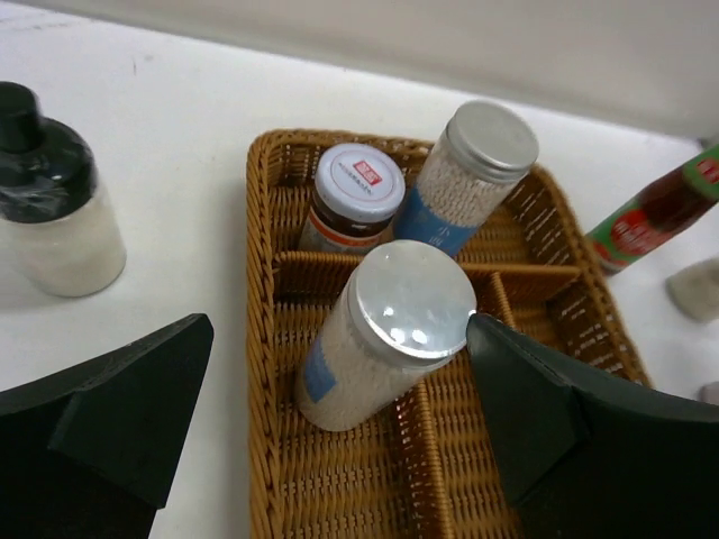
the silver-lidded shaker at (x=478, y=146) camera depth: 25.6cm
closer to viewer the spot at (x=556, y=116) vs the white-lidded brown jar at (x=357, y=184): the white-lidded brown jar at (x=357, y=184)
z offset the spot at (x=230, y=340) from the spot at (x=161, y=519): 6.5cm
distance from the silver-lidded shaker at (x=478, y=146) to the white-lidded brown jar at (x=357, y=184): 7.9cm
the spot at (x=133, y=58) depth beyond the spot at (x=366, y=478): 14.6cm
